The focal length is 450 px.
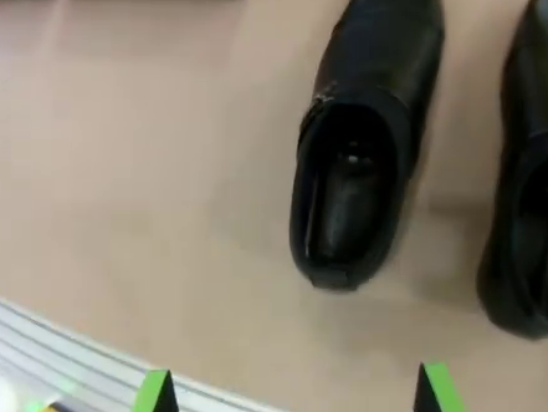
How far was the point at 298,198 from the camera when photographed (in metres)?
0.284

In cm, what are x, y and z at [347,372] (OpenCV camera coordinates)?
(6.0, 13.7, 35.0)

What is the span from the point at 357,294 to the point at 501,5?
0.277 metres

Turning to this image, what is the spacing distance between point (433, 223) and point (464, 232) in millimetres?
26

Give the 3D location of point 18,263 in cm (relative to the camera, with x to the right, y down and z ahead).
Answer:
(-28.6, 5.8, 44.5)

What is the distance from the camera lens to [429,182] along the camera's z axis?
340mm

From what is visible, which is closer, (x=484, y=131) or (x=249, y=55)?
(x=484, y=131)

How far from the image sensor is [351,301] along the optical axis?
352 mm

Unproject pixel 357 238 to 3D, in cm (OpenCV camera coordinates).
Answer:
(6.0, 2.3, 32.1)

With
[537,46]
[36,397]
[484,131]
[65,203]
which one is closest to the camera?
[537,46]

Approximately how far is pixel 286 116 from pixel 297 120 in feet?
0.033

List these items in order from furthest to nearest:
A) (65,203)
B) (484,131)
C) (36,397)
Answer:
(36,397)
(65,203)
(484,131)

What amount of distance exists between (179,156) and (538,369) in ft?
1.180

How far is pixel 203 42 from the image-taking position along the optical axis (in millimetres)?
394

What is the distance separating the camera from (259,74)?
37.9 cm

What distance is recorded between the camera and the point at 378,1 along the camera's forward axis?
32.1 centimetres

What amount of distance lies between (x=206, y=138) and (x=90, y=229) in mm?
149

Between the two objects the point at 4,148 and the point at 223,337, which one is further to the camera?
the point at 4,148

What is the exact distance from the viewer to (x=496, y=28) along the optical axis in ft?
1.076

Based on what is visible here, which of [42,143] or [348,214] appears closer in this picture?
[348,214]

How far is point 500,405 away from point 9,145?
0.562 metres

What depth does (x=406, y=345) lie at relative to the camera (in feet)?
1.112

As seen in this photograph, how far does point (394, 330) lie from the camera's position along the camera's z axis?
13.47 inches
